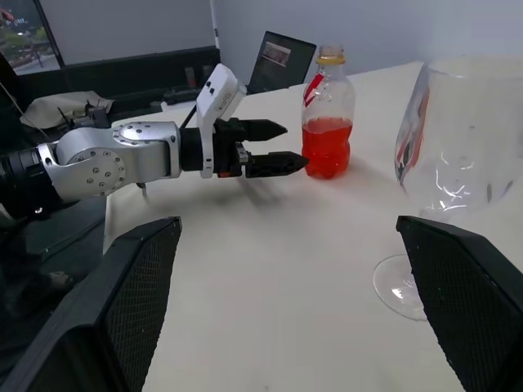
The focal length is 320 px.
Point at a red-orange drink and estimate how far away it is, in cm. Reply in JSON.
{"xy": [325, 149], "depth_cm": 39.0}
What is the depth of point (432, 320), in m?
0.09
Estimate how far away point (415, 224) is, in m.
0.10
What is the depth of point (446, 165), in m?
0.17
